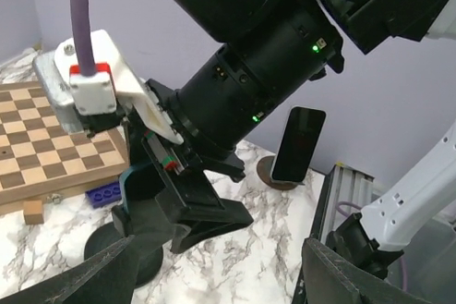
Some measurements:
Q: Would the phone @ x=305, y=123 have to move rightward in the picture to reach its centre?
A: no
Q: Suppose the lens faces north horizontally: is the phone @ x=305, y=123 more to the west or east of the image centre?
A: east
